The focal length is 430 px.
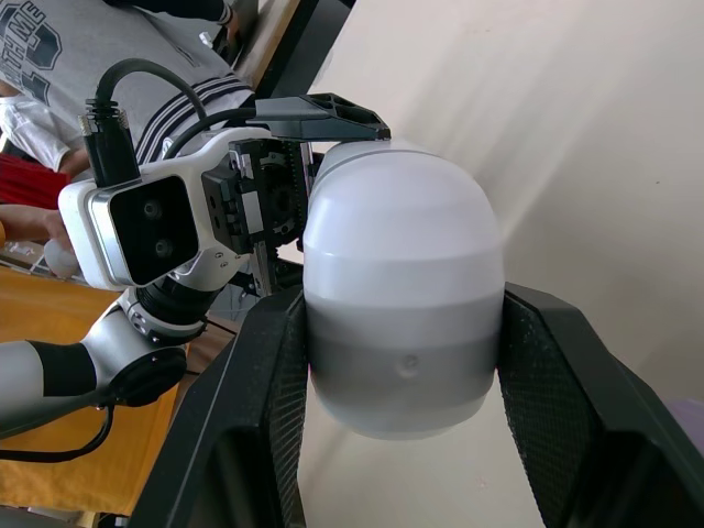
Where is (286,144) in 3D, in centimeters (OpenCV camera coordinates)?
(-2.9, -5.1, 18.2)

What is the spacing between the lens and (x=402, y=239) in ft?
0.260

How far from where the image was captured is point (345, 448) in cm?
30.0

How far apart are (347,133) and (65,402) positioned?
1.068ft

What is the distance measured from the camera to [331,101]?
0.169 m

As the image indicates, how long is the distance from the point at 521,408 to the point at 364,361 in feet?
0.102

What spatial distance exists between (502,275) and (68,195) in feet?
0.542

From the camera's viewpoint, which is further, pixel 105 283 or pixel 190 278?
pixel 190 278

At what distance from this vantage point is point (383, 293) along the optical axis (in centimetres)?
7.9

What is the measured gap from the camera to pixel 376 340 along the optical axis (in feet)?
0.266

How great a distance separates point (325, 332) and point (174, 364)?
0.308m

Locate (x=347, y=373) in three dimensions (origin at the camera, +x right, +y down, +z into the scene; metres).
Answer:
(-0.002, 0.021, 0.085)

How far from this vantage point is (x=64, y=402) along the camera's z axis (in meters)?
0.330

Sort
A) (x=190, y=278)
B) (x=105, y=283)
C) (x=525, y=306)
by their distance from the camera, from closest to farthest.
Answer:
(x=525, y=306) < (x=105, y=283) < (x=190, y=278)

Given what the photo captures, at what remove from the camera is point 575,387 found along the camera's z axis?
0.061m

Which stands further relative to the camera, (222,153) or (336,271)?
(222,153)

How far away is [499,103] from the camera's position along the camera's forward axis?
0.993ft

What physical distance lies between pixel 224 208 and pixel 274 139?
0.036 m

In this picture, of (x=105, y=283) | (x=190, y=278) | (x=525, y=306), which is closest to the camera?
(x=525, y=306)

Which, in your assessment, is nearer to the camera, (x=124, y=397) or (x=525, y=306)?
(x=525, y=306)

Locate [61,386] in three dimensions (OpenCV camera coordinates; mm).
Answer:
(-229, 94, 327)

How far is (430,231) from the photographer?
0.263 ft

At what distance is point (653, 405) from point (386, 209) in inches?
2.07
